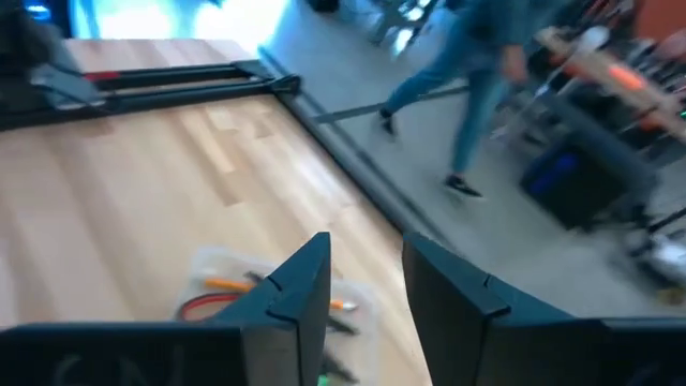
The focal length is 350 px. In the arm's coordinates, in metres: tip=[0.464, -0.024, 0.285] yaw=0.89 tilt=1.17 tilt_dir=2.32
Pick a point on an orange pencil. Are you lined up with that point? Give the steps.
Orange pencil: pixel (232, 284)
Where the gripper would land, going straight down: below the image
Error right in the image ~ -0.045 m
Error up in the image ~ 0.136 m
Image right, in the arm's axes = (cos(yaw), sin(yaw)) = (cos(0.89), sin(0.89)) = (0.629, 0.777)
Image up, in the arm's axes = (-sin(yaw), cos(yaw)) = (-0.777, 0.629)
Move = error right * image right + error up * image up = -0.045 * (0.629, 0.777) + 0.136 * (-0.777, 0.629) = (-0.134, 0.051) m
New position = tip + move = (0.464, -0.024) + (-0.134, 0.051) = (0.330, 0.027) m
Length of the move = sqrt((-0.134)**2 + 0.051**2) = 0.143 m
Lined up (within 0.02 m)? 0.143 >= 0.02, so no
